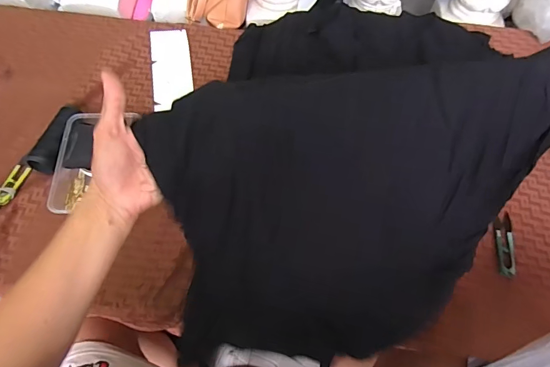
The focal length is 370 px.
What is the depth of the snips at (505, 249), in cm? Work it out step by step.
Opposite edges: (501, 214), (509, 278)
True size ≈ 9.5 cm
Size in the image = sqrt((509 - 501)^2 + (278 - 214)^2) = 64 px
Distance = focal length * true size / size in the image = 370 * 9.5 / 64 = 54.9 cm
